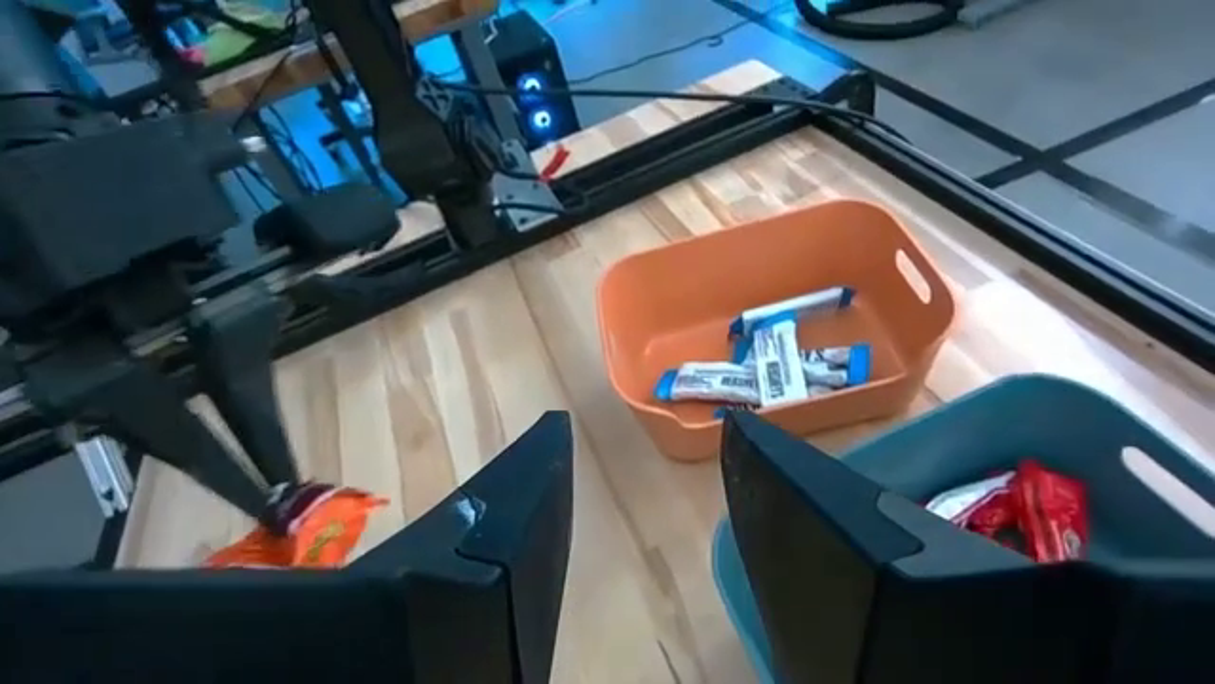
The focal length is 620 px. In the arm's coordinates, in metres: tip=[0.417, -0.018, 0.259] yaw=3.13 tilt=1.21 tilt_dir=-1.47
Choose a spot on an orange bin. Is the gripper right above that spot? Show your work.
Orange bin: at (676, 287)
Going straight down, the gripper lands: below the picture
Offset right in the picture ≈ -0.011 m
Offset up in the picture ≈ 0.298 m
Picture right, in the arm's axes = (cos(yaw), sin(yaw)) = (cos(3.13), sin(3.13)) = (-1.000, 0.012)
Picture up, in the arm's axes = (-sin(yaw), cos(yaw)) = (-0.012, -1.000)
Move = offset right × picture right + offset up × picture up = -0.011 × (-1.000, 0.012) + 0.298 × (-0.012, -1.000) = (0.007, -0.298) m
Target = tip + move = (0.417, -0.018) + (0.007, -0.298) = (0.424, -0.316) m
Distance to move = √(0.007² + (-0.298)²) = 0.298 m
Lined up (within 0.02 m)? 0.298 ≥ 0.02, so no
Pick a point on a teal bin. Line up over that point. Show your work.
Teal bin: at (1035, 417)
Going straight down, the gripper lands: below the picture
Offset right in the picture ≈ 0.158 m
Offset up in the picture ≈ 0.134 m
Picture right, in the arm's axes = (cos(yaw), sin(yaw)) = (cos(3.13), sin(3.13)) = (-1.000, 0.012)
Picture up, in the arm's axes = (-sin(yaw), cos(yaw)) = (-0.012, -1.000)
Move = offset right × picture right + offset up × picture up = 0.158 × (-1.000, 0.012) + 0.134 × (-0.012, -1.000) = (-0.160, -0.132) m
Target = tip + move = (0.417, -0.018) + (-0.160, -0.132) = (0.257, -0.150) m
Distance to move = √((-0.160)² + (-0.132)²) = 0.207 m
Lined up before moving (within 0.02 m)? 0.207 ≥ 0.02, so no
